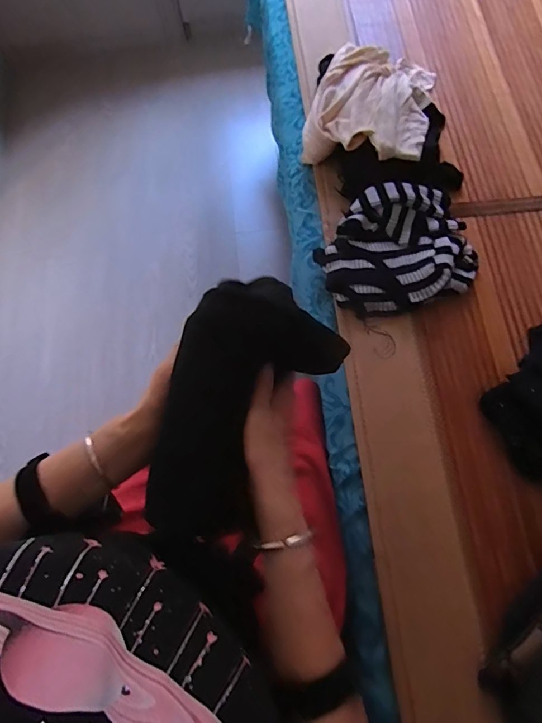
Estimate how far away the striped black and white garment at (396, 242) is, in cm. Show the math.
Edge pixels: (313, 255), (478, 255)
Real size ~ 25.7 cm
Size in the image = 478 - 313 = 165 px
Focal length ~ 430 px
Distance from the camera = focal length * real size / size in the image = 430 * 25.7 / 165 = 67.0 cm
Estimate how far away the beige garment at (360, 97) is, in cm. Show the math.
Edge pixels: (303, 127), (429, 126)
Real size ~ 22.1 cm
Size in the image = sqrt((429 - 303)**2 + (127 - 126)**2) = 126 px
Distance from the camera = focal length * real size / size in the image = 430 * 22.1 / 126 = 75.4 cm
